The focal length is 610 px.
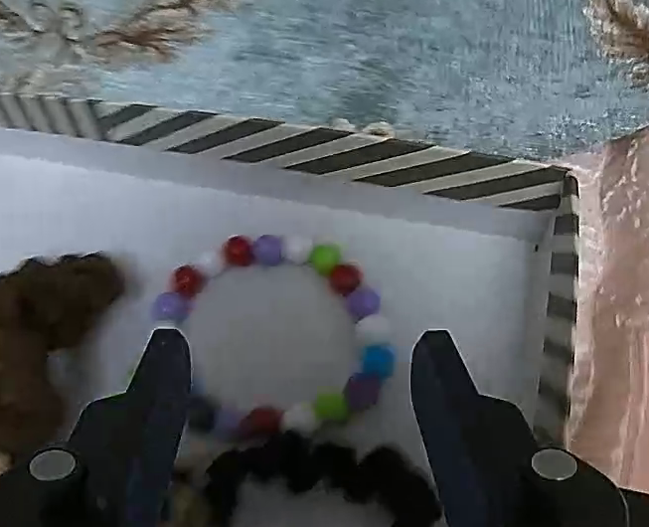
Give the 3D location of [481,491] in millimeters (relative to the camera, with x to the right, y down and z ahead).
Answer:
(22, 32, 79)

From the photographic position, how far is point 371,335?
170mm

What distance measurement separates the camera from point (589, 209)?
0.187 m

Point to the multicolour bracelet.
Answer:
(346,283)

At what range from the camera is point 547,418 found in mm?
134

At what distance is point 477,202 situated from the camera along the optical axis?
0.563 feet

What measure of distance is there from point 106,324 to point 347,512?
0.090 meters

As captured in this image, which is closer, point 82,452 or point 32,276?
point 82,452

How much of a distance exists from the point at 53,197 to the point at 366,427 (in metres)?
0.134

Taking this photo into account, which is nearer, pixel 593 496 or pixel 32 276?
pixel 593 496

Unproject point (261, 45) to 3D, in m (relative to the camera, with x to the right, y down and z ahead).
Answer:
(-0.024, -0.085, 0.227)

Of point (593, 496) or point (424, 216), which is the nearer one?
point (593, 496)

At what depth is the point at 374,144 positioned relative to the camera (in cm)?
16.6

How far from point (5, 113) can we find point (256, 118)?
0.339ft

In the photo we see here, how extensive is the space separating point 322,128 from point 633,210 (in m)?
0.100

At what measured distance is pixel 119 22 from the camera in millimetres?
238

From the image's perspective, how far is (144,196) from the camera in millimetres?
198

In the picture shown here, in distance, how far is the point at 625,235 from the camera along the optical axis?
172mm
